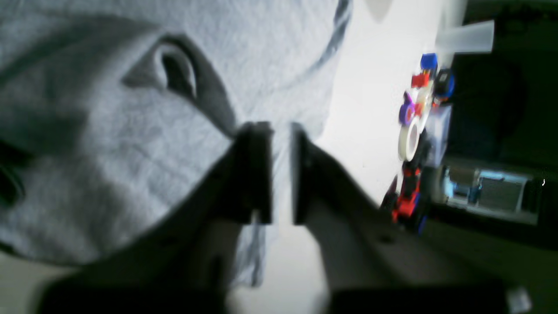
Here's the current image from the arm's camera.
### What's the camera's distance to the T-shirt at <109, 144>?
13.5 centimeters.

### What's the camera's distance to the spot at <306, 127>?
28.0 centimeters.

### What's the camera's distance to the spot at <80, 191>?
12.7 centimeters.

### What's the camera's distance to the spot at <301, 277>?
33.1 centimeters.

